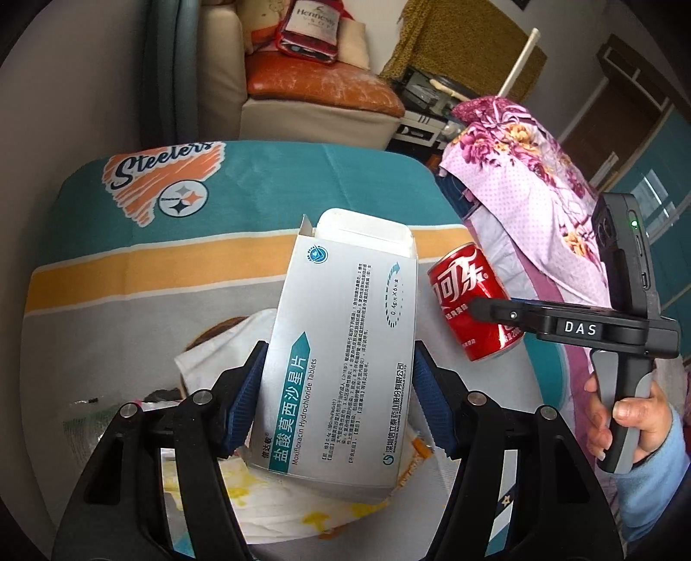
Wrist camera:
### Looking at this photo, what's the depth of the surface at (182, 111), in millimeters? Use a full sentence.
In camera coordinates, the surface at (182, 111) has a depth of 578 mm.

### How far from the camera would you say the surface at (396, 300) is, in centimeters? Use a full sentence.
The surface at (396, 300) sits 11.1 cm from the camera.

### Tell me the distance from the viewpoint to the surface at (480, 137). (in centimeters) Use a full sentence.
From the viewpoint of this photo, the surface at (480, 137) is 60.4 cm away.

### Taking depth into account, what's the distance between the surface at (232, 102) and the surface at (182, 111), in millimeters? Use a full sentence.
The distance separating the surface at (232, 102) and the surface at (182, 111) is roughly 174 mm.

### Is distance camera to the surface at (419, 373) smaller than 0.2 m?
yes

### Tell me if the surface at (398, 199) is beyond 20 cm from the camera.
yes

